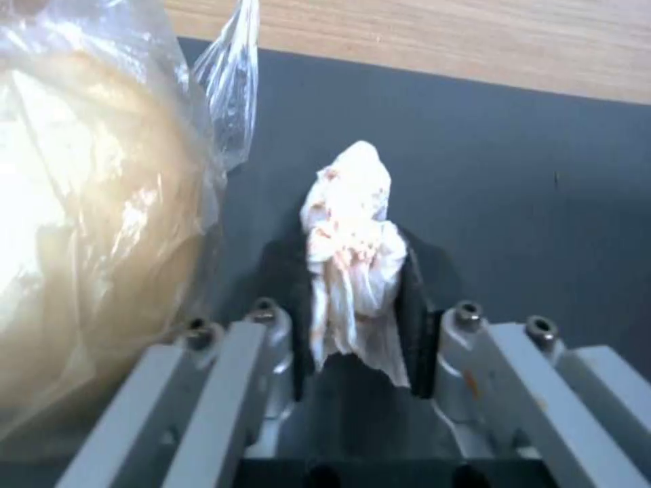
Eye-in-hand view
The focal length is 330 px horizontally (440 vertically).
* **more remote of the small white wad at x=353, y=251 and the tan ball at x=88, y=224:** the small white wad
* **the spot at x=78, y=365 observed depth:** 6.7 cm
* **camera range to the spot at x=120, y=311:** 7.1 cm
